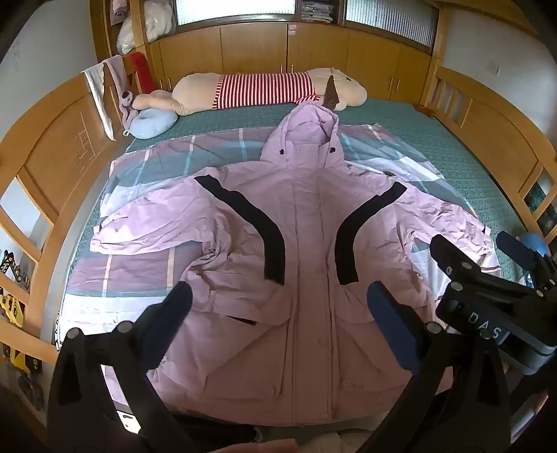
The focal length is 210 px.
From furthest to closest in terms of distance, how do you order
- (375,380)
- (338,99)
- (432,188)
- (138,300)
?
(338,99), (432,188), (138,300), (375,380)

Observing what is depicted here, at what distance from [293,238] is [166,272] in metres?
0.303

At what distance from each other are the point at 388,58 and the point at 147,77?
5.223 ft

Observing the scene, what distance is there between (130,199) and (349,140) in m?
0.840

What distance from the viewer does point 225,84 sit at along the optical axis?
3.108 feet

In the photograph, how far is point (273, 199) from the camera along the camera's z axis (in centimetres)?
54.8

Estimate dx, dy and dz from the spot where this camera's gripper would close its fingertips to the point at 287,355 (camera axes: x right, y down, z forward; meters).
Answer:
(0.016, 0.192, 0.182)

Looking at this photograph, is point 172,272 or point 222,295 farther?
point 172,272

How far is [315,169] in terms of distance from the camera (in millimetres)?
617

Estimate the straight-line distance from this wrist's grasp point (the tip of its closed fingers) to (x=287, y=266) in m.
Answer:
0.306

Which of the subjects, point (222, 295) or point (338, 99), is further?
point (338, 99)

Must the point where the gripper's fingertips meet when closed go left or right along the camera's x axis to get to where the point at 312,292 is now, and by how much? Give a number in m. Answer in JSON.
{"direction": "right", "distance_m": 0.065}

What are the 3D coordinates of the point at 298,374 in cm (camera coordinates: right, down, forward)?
(3.4, 25.8, 29.4)

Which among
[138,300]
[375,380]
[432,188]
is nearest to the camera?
[375,380]

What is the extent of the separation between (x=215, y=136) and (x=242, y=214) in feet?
1.585

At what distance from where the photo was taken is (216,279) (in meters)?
0.377

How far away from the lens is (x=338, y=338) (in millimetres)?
334

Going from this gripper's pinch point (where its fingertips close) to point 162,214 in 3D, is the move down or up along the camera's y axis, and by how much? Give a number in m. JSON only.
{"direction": "up", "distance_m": 0.054}

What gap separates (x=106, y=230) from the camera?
456mm

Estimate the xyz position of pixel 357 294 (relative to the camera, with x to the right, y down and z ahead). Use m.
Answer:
(0.153, 0.140, 0.379)

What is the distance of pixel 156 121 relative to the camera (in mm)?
809

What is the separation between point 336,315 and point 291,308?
8.6cm

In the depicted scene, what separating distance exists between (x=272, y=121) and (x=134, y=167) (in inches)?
24.82

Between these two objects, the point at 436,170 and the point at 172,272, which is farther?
the point at 436,170

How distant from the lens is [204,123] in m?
0.902

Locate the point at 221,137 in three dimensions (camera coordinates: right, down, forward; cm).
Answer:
(-23.1, -34.1, 80.2)

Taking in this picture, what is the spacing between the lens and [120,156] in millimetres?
770
